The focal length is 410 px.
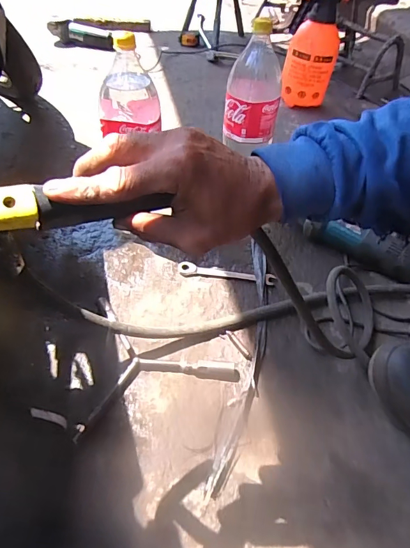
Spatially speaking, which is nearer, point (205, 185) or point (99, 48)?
point (205, 185)

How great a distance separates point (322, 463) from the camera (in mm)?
519

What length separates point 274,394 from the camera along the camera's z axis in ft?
1.887

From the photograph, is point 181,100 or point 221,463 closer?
point 221,463

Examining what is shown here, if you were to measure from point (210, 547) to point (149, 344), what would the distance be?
0.252m

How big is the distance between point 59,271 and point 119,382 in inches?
8.72

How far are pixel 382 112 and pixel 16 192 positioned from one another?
0.265 m

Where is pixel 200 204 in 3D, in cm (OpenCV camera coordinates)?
(-0.3, -4.6, 26.6)

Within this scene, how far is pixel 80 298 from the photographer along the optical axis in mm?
650

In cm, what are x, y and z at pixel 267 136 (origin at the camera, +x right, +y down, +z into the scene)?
(11.2, -24.6, 72.5)

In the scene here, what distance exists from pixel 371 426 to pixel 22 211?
0.499 metres

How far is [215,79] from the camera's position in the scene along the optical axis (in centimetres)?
125.5

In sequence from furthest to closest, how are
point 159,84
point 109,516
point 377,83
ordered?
point 377,83
point 159,84
point 109,516

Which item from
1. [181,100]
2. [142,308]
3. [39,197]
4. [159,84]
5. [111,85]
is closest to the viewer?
[39,197]

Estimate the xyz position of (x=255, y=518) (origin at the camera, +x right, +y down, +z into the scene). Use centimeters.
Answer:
(5.4, 26.3, 47.5)

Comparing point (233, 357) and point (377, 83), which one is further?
point (377, 83)

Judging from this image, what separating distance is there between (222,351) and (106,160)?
397 mm

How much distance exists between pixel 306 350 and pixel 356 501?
19.3cm

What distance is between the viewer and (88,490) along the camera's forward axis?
1.545 ft

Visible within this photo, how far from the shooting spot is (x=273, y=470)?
0.508 meters

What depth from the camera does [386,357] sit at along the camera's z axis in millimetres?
537

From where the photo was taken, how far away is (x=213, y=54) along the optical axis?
54.26 inches

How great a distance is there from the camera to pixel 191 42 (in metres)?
1.487
